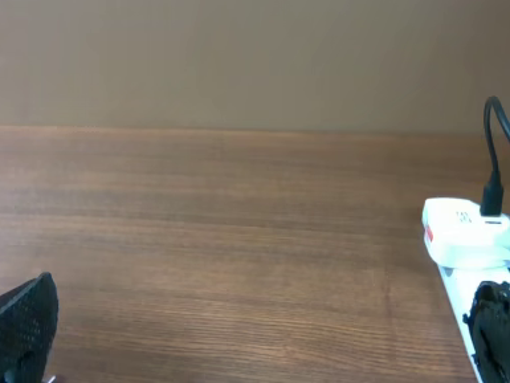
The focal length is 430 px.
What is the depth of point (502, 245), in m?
0.328
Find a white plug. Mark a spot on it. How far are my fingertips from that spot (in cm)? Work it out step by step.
Where the fingertips would meet: at (263, 301), depth ≈ 9.5 cm
White plug: at (473, 241), depth ≈ 32.7 cm
Forward = object depth − fingertip depth = 32.7 − 9.5 = 23.2 cm
Right of the fingertips ≈ 16.0 cm
Down from the fingertips ≈ 4.1 cm
Total distance = √(forward² + right² + down²) = √(23.2² + 16.0² + 4.1²) = 28.5 cm
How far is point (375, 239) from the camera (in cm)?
41.0
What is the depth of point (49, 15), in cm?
60.4
